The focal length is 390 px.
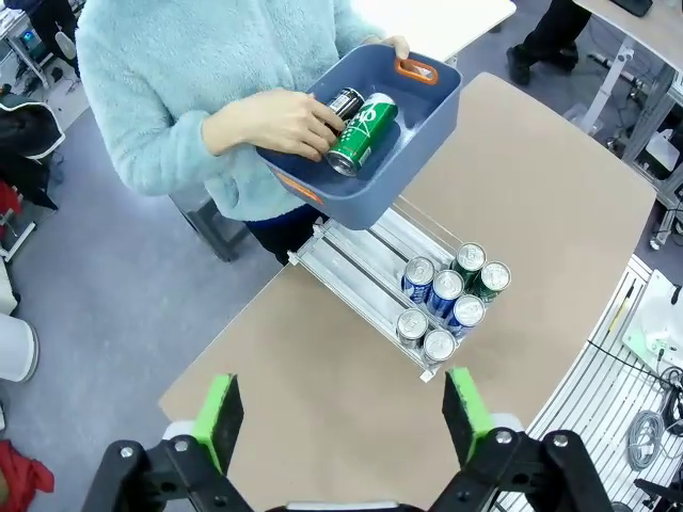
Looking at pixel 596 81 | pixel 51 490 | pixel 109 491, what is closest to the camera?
pixel 109 491

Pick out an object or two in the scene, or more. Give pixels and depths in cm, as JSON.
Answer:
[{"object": "dispenser", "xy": [358, 257], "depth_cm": 79.6}]

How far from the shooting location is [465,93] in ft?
3.037

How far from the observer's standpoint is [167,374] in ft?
5.420

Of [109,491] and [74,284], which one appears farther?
[74,284]

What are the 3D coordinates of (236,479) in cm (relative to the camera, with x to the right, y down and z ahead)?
(-21.8, 44.7, 66.6)

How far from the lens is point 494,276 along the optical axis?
2.001 ft

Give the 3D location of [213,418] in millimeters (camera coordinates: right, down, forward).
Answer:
(-41, 50, 108)

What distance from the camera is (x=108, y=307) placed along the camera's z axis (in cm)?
181.3

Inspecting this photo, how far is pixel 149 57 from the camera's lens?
451mm

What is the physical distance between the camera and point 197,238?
189.6cm

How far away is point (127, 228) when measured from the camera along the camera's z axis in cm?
198.1

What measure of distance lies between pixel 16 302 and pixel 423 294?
2.515 m

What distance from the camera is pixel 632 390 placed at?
0.732 metres

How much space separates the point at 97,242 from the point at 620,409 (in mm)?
2547

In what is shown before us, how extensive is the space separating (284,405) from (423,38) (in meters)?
1.073

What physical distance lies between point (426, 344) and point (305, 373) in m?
0.260

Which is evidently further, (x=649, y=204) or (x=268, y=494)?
(x=649, y=204)
